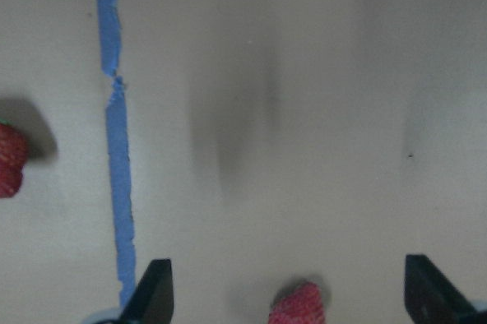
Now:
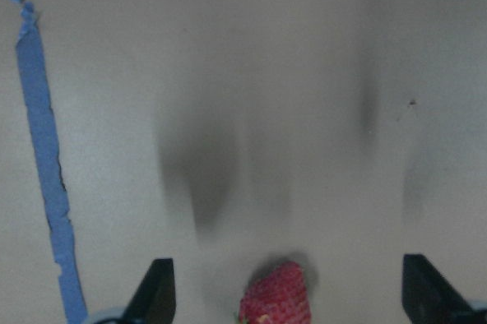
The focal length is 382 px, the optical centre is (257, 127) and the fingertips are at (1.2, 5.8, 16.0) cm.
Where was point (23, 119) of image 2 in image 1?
[105, 164]
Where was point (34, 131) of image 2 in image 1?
[113, 173]
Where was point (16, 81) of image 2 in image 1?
[103, 135]
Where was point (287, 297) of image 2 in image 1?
[309, 312]
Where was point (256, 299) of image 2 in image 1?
[283, 314]
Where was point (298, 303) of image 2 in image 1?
[317, 317]
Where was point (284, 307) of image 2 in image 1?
[307, 320]
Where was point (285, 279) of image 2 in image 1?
[306, 297]
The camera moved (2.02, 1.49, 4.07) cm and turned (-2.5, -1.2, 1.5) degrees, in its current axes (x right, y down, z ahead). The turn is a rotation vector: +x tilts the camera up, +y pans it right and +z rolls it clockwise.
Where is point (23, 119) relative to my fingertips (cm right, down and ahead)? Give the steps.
Match in image 1: (105, 164)
Lens distortion: small
With the camera's turn undone = (105, 164) rotated by (2.5, 1.2, -1.5) degrees = (115, 151)
Shift in x = 115 − 23 = 92 px
Pixels from centre = 115 − 257 = -142 px
Depth = (focal length × move right − pixels from centre × move ahead) / shift = (382 × 2.02 − (-142) × 4.07) / 92 = (771.64 − (-577.94)) / 92 = 1349.58 / 92 = 14.7 cm
Right of the camera = (x − centre x) × depth / focal length = (23 − 257) × 14.7 / 382 = -9.0 cm
Down from the camera = (y − centre y) × depth / focal length = (119 − 127) × 14.7 / 382 = -0.3 cm
From the fingertips = (right, down, depth) − fingertips = (-9.0, -0.3, 14.7) − (1.2, 5.8, 16.0) = (-10.2, -6.1, -1.3) cm
If I closed now, would that point be between the fingertips? no
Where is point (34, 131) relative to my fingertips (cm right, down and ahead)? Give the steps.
Match in image 1: (113, 173)
Lens distortion: small
With the camera's turn undone = (113, 173) rotated by (2.5, 1.2, -1.5) degrees = (124, 159)
Shift in x = 124 − 34 = 90 px
Pixels from centre = 124 − 257 = -133 px
Depth = (focal length × move right − pixels from centre × move ahead) / shift = (382 × 2.02 − (-133) × 4.07) / 90 = (771.64 − (-541.31)) / 90 = 1312.95 / 90 = 14.6 cm
Right of the camera = (x − centre x) × depth / focal length = (34 − 257) × 14.6 / 382 = -8.5 cm
Down from the camera = (y − centre y) × depth / focal length = (131 − 127) × 14.6 / 382 = 0.2 cm
From the fingertips = (right, down, depth) − fingertips = (-8.5, 0.2, 14.6) − (1.2, 5.8, 16.0) = (-9.7, -5.6, -1.4) cm
If I closed now, would that point be between the fingertips? no
